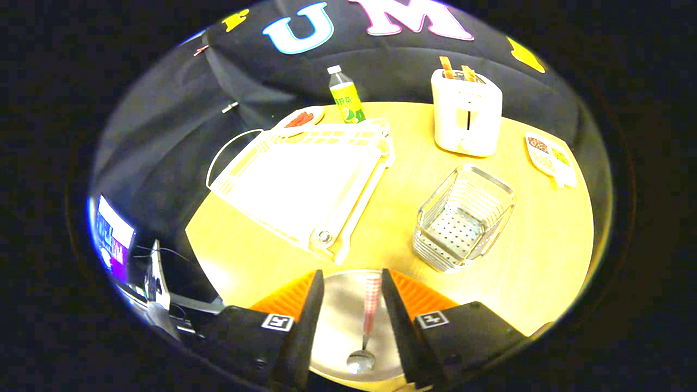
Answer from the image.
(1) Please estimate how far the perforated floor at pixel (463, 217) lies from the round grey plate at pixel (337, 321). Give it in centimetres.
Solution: Around 22.2 cm
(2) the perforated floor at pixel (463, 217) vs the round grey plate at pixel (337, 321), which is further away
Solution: The perforated floor
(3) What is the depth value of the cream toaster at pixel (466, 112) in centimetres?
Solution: Around 19.5 cm
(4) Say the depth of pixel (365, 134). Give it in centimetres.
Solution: Around 40.8 cm
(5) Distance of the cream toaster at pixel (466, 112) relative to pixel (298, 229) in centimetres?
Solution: Around 34.7 cm
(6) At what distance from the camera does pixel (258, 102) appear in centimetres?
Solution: Around 73.2 cm
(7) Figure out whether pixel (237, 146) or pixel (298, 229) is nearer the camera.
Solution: Pixel (298, 229)
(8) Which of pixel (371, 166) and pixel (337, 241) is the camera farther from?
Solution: Pixel (371, 166)
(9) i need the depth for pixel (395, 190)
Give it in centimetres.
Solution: Around 28.1 cm
